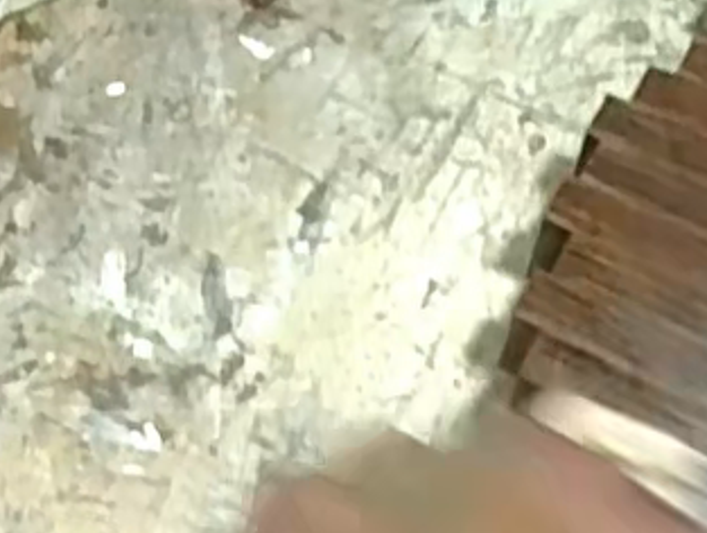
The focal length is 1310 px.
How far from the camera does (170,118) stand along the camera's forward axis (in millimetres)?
436

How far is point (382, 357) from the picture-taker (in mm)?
401

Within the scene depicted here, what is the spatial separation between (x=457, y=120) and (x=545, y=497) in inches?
7.22

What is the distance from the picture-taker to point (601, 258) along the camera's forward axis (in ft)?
1.197

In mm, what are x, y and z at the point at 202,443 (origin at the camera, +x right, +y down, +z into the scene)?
(-45, 53, 390)

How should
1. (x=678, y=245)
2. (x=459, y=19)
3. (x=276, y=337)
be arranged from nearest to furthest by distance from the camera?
(x=678, y=245) → (x=276, y=337) → (x=459, y=19)

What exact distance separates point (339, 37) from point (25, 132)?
0.111 metres

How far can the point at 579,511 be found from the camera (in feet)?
0.911

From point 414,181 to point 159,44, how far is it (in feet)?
0.336

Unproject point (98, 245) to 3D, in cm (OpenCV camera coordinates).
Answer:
(-8.2, -0.7, 41.7)

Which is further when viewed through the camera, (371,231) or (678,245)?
(371,231)

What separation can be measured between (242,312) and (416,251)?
58 millimetres

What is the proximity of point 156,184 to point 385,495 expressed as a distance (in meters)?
0.179

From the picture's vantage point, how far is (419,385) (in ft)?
1.303

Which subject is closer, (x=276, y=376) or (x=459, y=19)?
(x=276, y=376)

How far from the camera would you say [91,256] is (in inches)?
16.34

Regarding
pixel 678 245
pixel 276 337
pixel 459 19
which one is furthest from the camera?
pixel 459 19

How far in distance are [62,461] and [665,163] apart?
7.72 inches

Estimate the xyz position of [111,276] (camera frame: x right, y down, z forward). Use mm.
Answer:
(-76, 3, 412)

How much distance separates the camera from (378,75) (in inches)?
17.41

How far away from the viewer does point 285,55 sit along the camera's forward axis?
1.461 feet

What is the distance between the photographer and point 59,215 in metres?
0.421

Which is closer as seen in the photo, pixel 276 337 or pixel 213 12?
pixel 276 337
